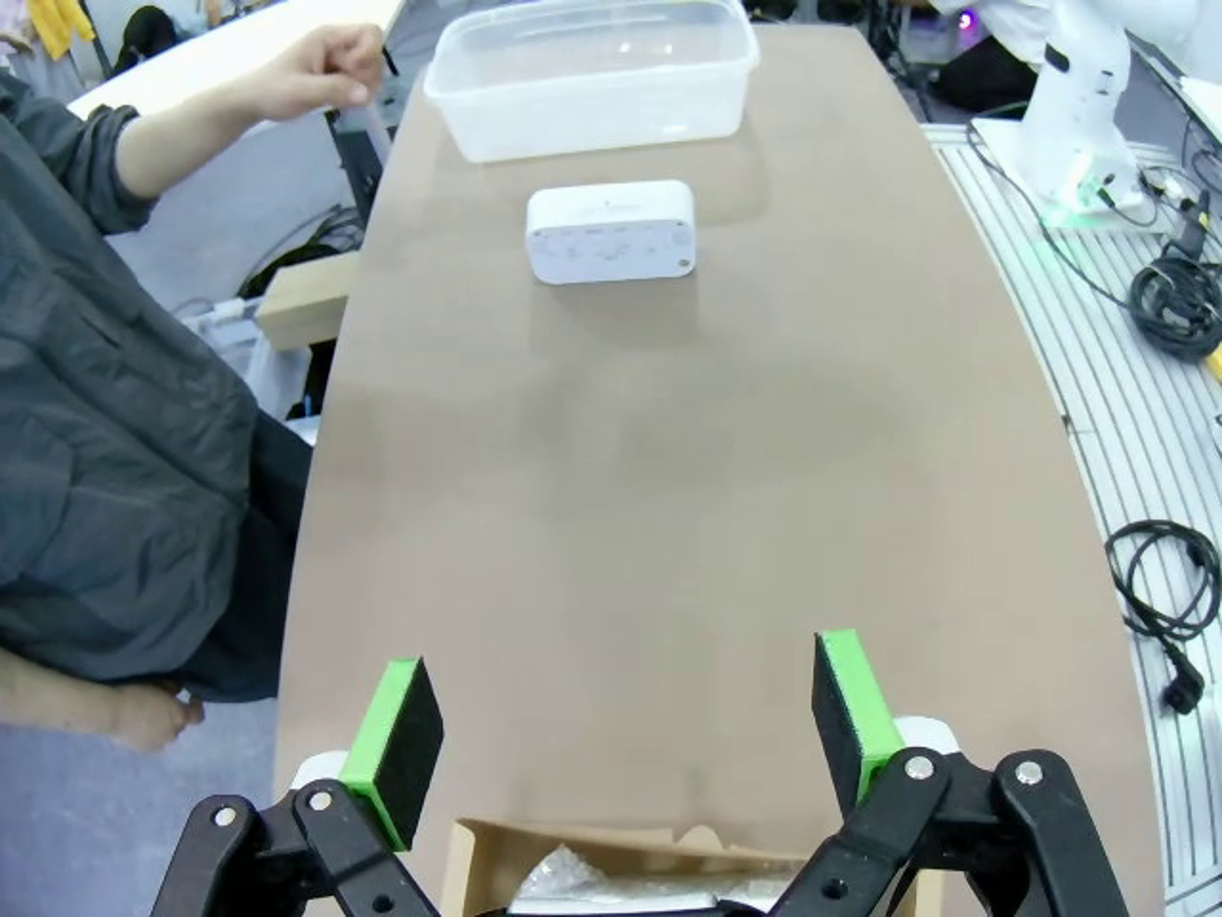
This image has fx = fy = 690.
So how far away from us is the white clock in this picture?
Answer:
About 0.520 meters from the camera.
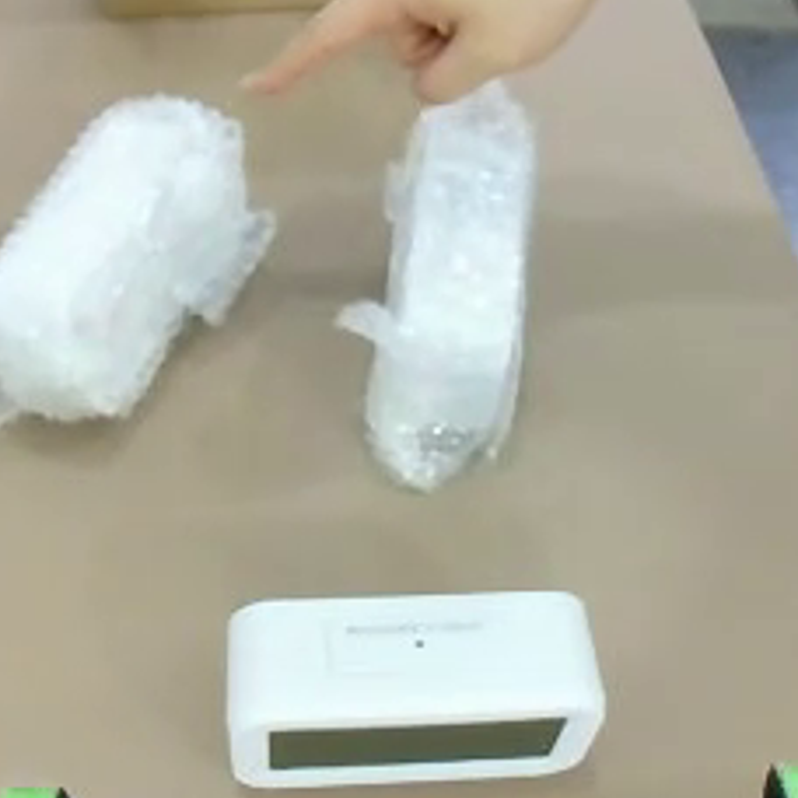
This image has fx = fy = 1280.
So how far away from us is the bare white clock in this picture?
Answer:
About 0.438 meters from the camera.
